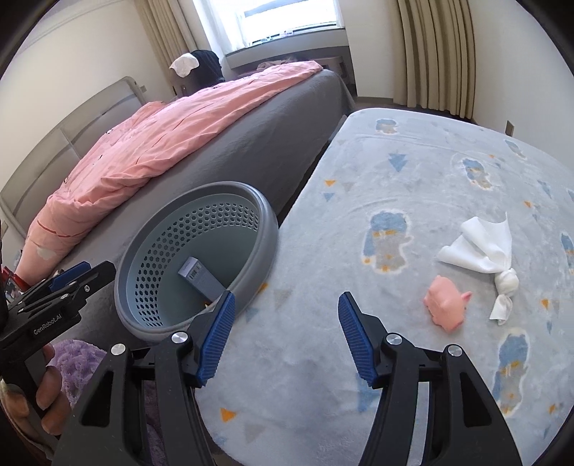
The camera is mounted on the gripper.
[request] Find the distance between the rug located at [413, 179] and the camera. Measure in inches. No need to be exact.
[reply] 11 in
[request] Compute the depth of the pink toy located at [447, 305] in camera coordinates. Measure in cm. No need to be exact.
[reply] 13 cm
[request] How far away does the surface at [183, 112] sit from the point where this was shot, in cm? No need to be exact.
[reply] 53 cm
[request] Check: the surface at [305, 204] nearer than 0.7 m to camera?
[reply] Yep
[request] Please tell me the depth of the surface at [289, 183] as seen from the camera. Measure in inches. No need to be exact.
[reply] 27 in
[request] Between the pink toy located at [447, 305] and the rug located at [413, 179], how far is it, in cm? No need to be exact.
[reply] 20 cm
